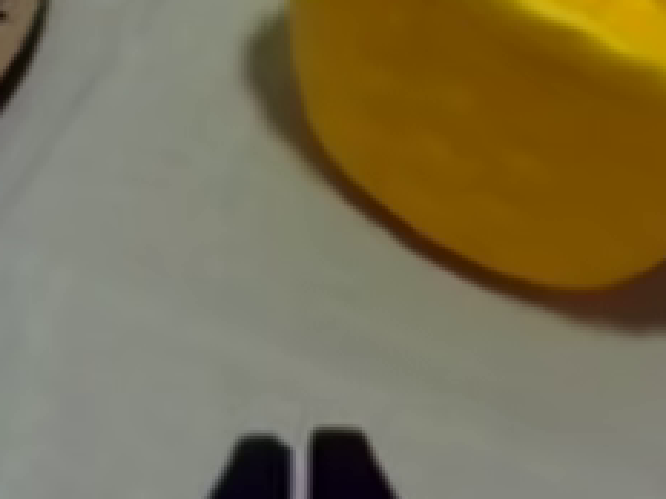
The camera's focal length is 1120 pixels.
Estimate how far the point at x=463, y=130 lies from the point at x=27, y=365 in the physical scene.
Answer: 13.5 cm
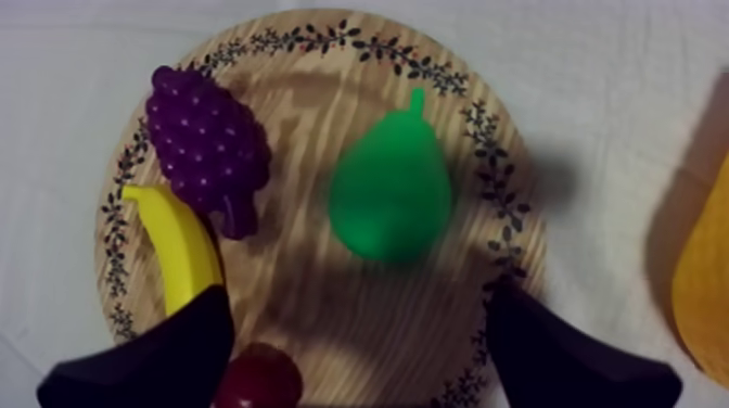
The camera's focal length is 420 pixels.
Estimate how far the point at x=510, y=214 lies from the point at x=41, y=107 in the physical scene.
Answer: 42.0 cm
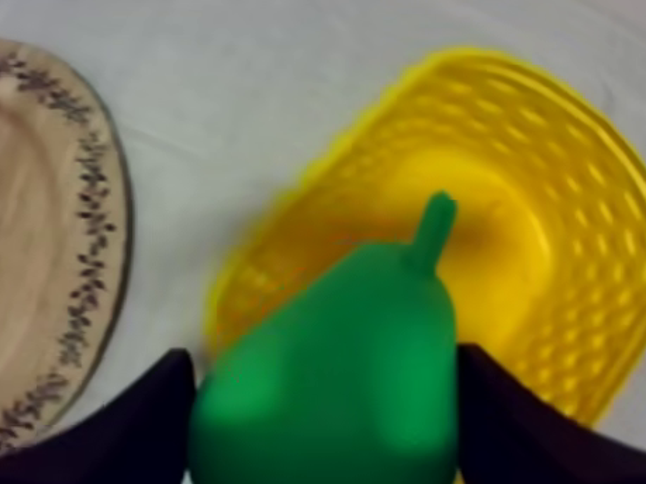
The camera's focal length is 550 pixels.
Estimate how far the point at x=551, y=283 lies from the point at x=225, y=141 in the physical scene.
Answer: 22.6 cm
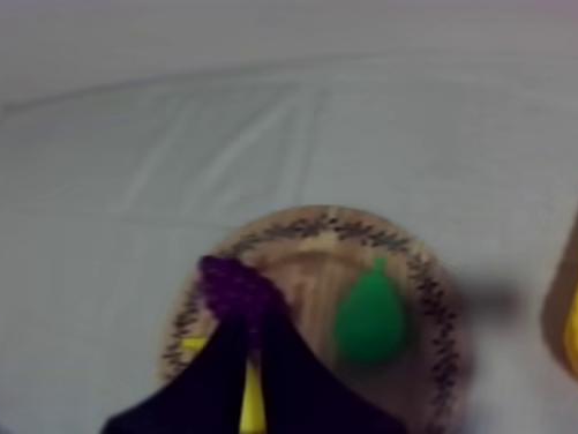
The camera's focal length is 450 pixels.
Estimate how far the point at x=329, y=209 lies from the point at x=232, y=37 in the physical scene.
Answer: 26.5 cm
